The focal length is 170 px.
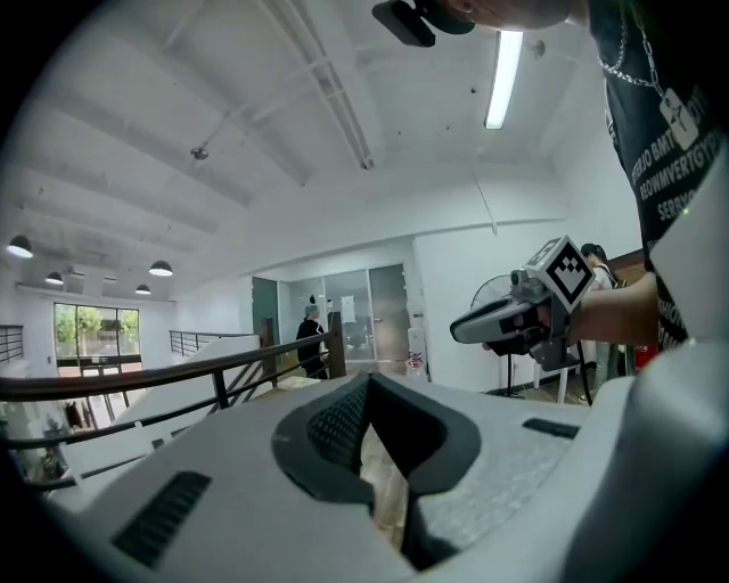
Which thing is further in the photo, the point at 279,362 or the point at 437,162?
the point at 279,362

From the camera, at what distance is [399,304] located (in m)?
4.315

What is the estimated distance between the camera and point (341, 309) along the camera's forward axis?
4.724 meters

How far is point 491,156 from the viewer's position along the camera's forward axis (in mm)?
1927

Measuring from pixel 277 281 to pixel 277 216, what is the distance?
7.799 ft

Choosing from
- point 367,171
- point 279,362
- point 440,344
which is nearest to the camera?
point 440,344

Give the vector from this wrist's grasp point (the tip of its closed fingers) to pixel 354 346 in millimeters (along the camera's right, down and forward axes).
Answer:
(-324, 1458, 4407)

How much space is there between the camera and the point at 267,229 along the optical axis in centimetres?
302.5

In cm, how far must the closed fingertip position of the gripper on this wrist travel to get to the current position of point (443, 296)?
219.8

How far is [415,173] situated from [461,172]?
28.49 inches

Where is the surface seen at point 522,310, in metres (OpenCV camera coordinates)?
(0.186, 0.023, 0.165)

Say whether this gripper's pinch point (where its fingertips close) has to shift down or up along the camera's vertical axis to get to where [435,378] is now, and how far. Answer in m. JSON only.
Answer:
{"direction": "down", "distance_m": 1.081}

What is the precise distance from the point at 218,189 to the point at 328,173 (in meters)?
2.246

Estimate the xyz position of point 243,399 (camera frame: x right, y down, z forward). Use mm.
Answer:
(-1944, 1714, 2118)

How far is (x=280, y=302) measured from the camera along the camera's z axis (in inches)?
188.57

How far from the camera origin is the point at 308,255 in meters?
2.681

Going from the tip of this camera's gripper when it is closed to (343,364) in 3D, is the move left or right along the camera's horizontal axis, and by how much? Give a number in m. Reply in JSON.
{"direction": "left", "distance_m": 0.355}

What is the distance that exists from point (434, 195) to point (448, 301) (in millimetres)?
1522

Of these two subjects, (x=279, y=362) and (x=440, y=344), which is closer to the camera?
(x=440, y=344)

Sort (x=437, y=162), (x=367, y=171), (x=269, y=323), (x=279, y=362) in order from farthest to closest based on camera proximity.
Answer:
(x=279, y=362) > (x=269, y=323) > (x=367, y=171) > (x=437, y=162)

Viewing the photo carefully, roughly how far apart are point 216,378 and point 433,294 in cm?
225.7

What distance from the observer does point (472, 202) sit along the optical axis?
6.739 ft

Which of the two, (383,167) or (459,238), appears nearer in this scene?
(459,238)

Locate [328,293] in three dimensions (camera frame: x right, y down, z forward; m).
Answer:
(-1.086, 0.071, 4.876)

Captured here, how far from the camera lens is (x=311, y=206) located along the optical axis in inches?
109.22

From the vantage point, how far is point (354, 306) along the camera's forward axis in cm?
463.2

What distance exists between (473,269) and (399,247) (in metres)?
2.594
